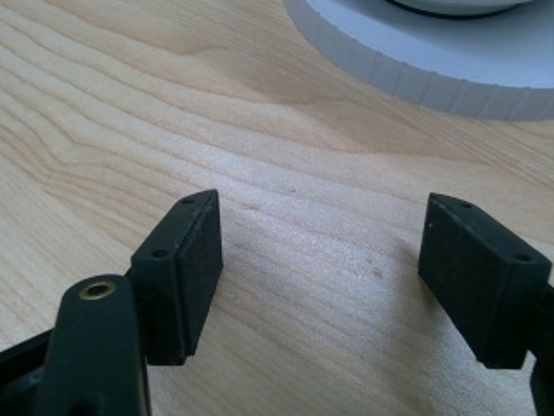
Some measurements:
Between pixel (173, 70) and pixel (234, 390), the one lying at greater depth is pixel (173, 70).
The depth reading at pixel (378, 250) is 10.8 cm.
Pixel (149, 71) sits 14.7 cm from the camera.
